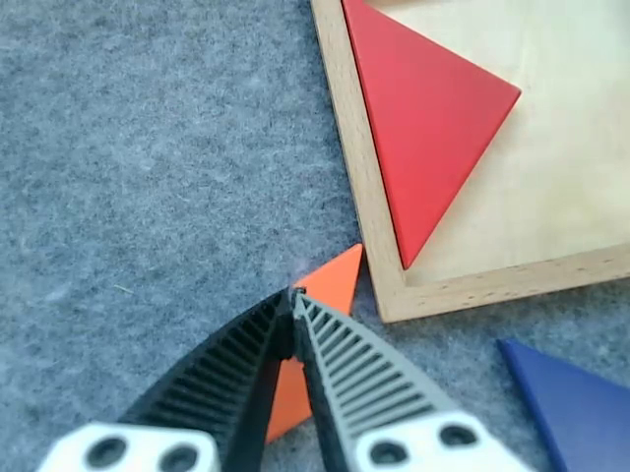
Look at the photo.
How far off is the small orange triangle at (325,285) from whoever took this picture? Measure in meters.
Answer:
It's about 0.134 meters away.
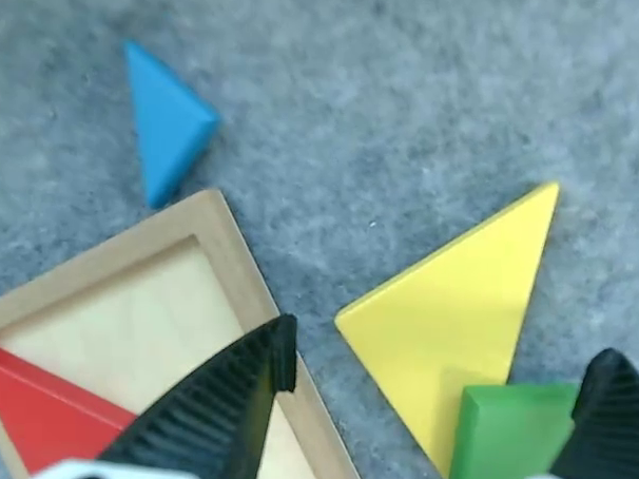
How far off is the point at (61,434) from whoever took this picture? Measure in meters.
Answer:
It's about 0.164 meters away.
